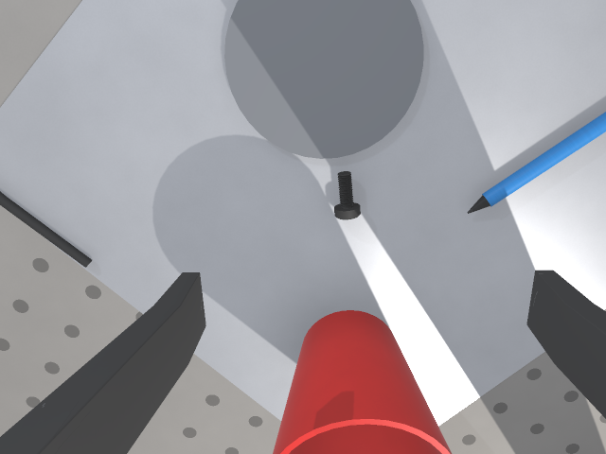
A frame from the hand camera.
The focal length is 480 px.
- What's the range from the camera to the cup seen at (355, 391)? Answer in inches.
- Roughly 8.8 inches from the viewpoint.
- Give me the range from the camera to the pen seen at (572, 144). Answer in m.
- 0.259 meters.
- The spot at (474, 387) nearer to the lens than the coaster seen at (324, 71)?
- no
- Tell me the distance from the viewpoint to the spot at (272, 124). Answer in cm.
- It's roughly 26.5 centimeters from the lens.
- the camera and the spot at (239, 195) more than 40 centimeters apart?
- no
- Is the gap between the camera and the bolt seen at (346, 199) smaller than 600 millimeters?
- yes
